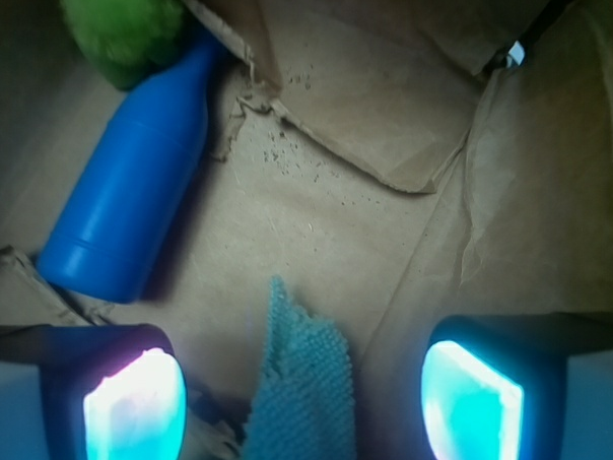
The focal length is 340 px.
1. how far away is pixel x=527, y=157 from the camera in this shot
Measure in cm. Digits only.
11.2
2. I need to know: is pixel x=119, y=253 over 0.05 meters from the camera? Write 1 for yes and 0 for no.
1
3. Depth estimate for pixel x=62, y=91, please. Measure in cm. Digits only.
13.6
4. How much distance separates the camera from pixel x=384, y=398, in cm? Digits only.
11.4
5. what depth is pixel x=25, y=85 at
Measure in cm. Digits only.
12.8
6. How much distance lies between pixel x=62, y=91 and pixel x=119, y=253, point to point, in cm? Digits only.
9.2
